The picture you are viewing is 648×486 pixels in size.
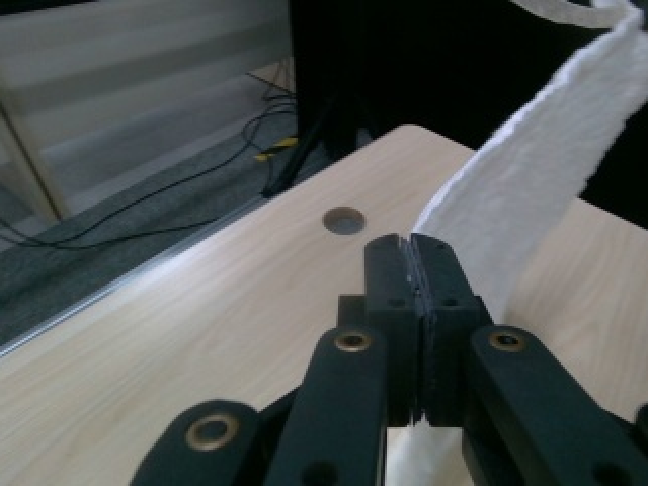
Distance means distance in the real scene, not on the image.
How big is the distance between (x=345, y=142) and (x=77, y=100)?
796 millimetres

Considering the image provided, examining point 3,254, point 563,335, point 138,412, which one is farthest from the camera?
point 3,254

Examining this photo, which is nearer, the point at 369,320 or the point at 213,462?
the point at 213,462

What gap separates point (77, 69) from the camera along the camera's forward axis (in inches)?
49.27

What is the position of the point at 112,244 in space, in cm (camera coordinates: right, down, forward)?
(-66.3, 0.3, 143.9)

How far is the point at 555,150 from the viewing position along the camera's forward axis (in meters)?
0.201

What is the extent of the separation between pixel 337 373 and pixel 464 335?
0.027 metres

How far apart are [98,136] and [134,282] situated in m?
1.413

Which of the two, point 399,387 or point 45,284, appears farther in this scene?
point 45,284

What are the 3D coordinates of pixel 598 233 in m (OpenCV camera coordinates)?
(0.330, -0.011, 0.498)

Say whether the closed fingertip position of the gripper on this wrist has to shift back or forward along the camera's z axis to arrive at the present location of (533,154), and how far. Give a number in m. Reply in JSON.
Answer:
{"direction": "forward", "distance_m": 0.085}

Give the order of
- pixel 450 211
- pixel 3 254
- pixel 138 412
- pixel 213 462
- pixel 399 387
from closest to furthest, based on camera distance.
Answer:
1. pixel 213 462
2. pixel 399 387
3. pixel 450 211
4. pixel 138 412
5. pixel 3 254

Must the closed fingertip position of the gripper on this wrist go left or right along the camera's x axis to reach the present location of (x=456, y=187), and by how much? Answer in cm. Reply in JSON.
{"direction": "right", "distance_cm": 3.5}

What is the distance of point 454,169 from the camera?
0.586m

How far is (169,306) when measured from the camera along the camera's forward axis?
412mm

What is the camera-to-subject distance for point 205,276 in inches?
17.23

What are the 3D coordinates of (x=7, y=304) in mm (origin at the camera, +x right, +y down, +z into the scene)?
(-863, 170, 1269)

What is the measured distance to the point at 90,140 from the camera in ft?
5.273

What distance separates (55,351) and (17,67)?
1088mm

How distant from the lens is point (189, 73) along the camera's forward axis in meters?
1.490

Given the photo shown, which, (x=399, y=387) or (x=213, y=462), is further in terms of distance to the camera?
(x=399, y=387)

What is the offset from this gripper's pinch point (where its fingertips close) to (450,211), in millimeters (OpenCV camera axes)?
(32, -19, 65)

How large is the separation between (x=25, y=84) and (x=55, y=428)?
3.814 ft

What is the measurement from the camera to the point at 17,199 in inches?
56.57

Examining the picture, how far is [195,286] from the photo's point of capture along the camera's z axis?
429 mm

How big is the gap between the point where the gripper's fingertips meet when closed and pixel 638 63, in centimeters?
20.9

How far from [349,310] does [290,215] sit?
421 mm
